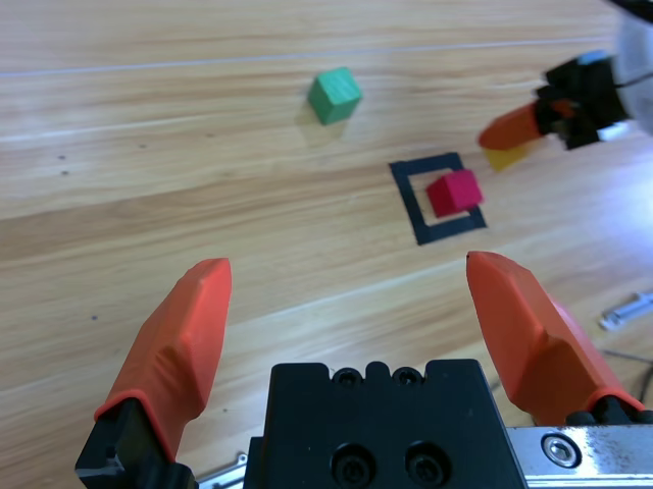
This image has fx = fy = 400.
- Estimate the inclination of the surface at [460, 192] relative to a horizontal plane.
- 10°.
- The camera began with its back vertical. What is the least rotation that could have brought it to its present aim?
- 67°.
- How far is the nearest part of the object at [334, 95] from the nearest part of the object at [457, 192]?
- 12 centimetres.
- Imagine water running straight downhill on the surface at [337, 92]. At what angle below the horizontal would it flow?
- 2°.
